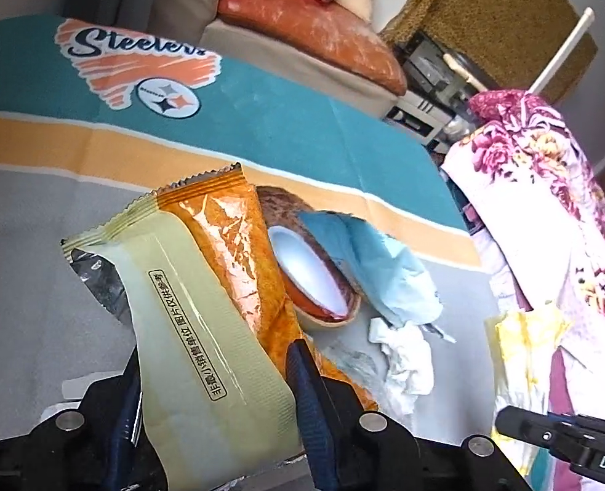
Q1. Locate a light blue wrapper with one point. Format: JSON
A1. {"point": [370, 263]}

Q2. what is distance of the white crumpled tissue to the camera
(Unit: mm) Format: JSON
A2. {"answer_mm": 238}

